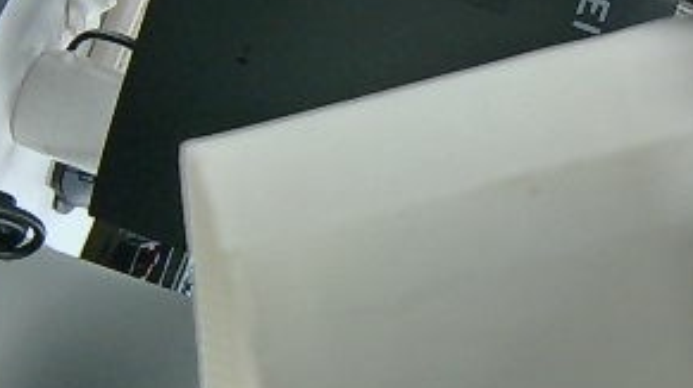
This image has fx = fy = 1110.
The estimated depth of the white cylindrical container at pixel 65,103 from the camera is eighty-two centimetres.
